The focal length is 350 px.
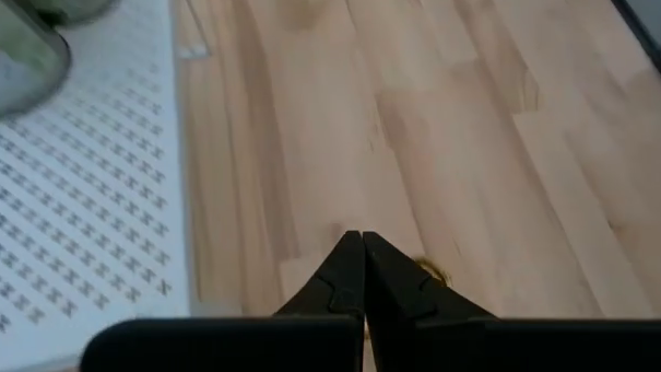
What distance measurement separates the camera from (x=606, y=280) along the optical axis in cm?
32.3

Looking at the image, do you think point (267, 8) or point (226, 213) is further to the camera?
point (267, 8)

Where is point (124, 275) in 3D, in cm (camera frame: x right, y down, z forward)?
(-10.9, 4.7, 18.4)

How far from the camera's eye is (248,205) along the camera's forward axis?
1.127ft

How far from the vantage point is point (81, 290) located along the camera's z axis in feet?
0.594

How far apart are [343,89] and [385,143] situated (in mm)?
81

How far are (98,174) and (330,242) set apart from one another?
0.194m

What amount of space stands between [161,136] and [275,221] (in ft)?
0.484

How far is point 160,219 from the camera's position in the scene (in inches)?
7.70

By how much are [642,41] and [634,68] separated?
0.047m

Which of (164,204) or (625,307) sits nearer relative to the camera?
(164,204)

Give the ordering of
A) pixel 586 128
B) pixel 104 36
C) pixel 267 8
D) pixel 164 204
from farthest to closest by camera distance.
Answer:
1. pixel 267 8
2. pixel 586 128
3. pixel 104 36
4. pixel 164 204

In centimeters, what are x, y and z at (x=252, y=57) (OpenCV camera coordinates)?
(-9.0, -14.9, 41.1)

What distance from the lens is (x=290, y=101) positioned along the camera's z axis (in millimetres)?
389

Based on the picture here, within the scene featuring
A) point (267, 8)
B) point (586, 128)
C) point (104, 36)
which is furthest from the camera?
point (267, 8)

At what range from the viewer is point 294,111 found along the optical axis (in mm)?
385

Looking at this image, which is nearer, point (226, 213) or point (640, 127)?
point (226, 213)

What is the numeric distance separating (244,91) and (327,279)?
1.168ft

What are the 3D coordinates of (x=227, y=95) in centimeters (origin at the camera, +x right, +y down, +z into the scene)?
(-11.3, -9.9, 39.1)

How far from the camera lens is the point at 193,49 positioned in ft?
1.357

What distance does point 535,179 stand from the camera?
14.14 inches

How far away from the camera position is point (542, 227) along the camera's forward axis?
1.118ft
